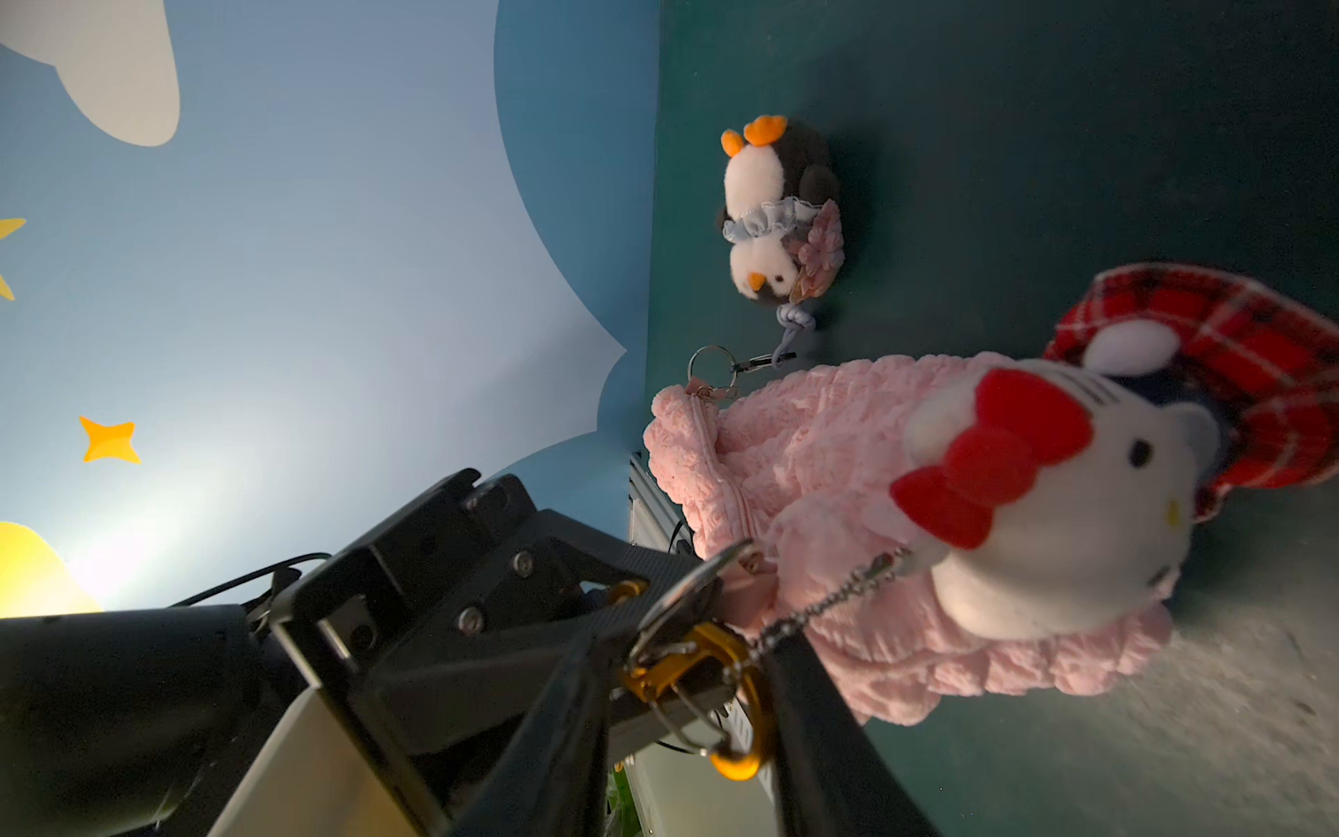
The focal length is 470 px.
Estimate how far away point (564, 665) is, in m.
0.09
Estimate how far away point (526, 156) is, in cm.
60.3
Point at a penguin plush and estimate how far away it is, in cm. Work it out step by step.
Position in the image: (778, 222)
Edge pixels: (720, 212), (835, 208)
Size in pixels = sqrt((835 - 720)^2 + (212 - 208)^2) = 115 px
Actual size ≈ 7.3 cm
Distance from the camera = focal length * actual size / size in pixels = 470 * 7.3 / 115 = 29.8 cm
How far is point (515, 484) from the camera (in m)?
0.18
